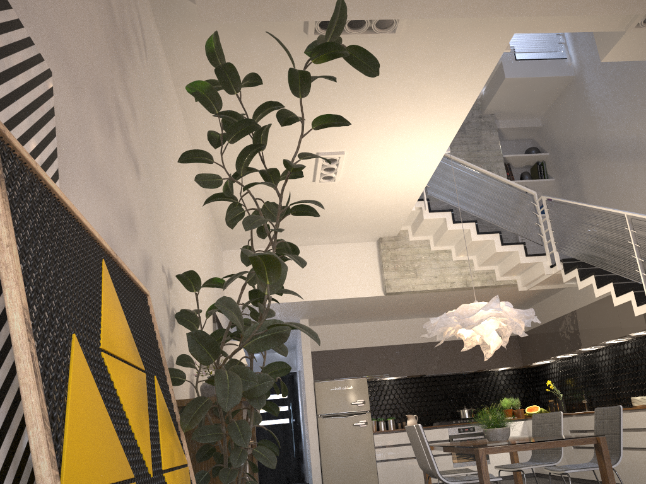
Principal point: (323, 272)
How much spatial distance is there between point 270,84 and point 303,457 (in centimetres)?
874

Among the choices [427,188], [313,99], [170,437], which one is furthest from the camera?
[427,188]

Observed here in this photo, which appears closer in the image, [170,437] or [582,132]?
[170,437]

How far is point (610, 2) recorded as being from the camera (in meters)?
3.62

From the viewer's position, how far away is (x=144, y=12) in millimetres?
3240

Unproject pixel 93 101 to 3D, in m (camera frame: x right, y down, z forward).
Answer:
(-0.87, -0.65, 2.12)

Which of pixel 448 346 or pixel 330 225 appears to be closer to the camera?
pixel 330 225

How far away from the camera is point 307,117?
15.9 ft

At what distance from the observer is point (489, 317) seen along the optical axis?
494 cm

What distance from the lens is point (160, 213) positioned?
335 cm

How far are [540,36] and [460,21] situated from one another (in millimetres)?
4996

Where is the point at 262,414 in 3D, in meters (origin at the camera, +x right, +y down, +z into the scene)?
(-1.29, 3.04, 11.94)

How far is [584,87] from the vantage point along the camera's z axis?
7738mm

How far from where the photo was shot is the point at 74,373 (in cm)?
122

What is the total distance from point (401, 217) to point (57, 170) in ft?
19.8

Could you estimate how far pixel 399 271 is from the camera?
7.87 m

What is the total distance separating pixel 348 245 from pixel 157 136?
4935 millimetres

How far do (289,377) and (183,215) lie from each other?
329 inches

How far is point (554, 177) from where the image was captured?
28.5 feet

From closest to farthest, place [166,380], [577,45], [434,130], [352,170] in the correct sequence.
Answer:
1. [166,380]
2. [434,130]
3. [352,170]
4. [577,45]

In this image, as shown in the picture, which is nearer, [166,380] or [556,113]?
[166,380]

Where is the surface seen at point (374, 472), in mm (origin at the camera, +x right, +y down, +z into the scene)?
(770, 2994, 8369)

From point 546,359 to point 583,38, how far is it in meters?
4.66
